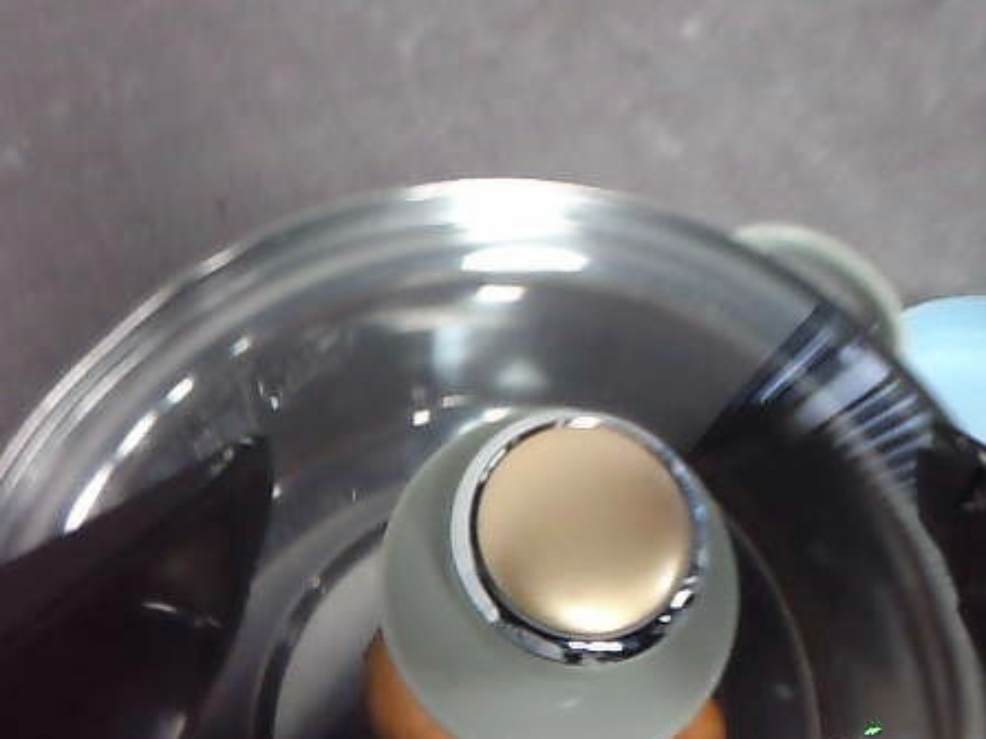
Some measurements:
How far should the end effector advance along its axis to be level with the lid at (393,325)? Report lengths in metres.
0.140 m
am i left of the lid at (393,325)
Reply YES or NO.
NO
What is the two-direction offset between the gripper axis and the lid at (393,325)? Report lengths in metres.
0.057 m to the left, 0.043 m down
